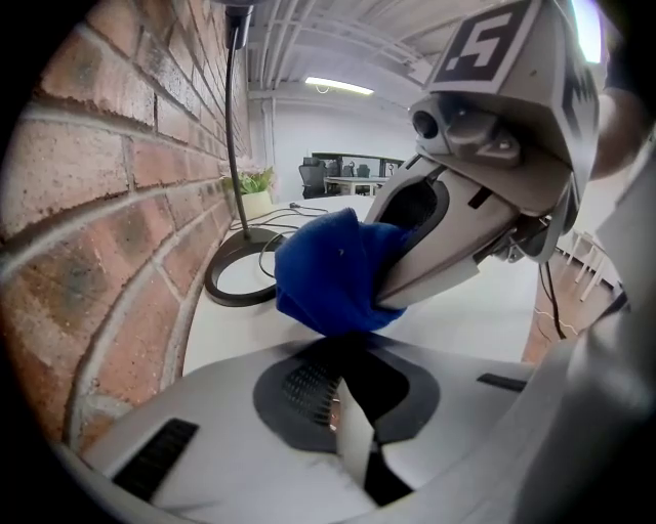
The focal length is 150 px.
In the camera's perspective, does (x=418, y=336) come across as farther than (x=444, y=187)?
Yes

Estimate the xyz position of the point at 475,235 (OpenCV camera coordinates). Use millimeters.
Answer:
(69, -10, 64)

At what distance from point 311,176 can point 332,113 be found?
189.8cm

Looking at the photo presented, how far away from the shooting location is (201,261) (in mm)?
191

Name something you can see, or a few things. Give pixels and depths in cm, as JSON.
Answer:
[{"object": "cloth", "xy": [329, 271], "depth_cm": 9.5}]

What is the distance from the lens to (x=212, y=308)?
0.461ft

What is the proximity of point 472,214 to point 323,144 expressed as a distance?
13.229ft

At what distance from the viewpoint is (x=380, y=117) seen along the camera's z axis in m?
3.21

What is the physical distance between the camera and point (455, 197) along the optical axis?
7.9 centimetres

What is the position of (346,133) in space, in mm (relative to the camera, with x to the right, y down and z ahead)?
(147, -2988, 3184)

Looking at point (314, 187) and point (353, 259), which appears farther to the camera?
point (314, 187)

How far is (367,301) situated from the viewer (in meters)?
0.10

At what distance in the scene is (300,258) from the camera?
0.10 metres

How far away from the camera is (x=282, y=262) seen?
3.80 inches

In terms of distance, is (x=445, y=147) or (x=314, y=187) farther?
(x=314, y=187)

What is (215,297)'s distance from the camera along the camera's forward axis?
0.468ft

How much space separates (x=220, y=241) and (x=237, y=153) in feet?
2.54

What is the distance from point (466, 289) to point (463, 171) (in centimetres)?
16.1
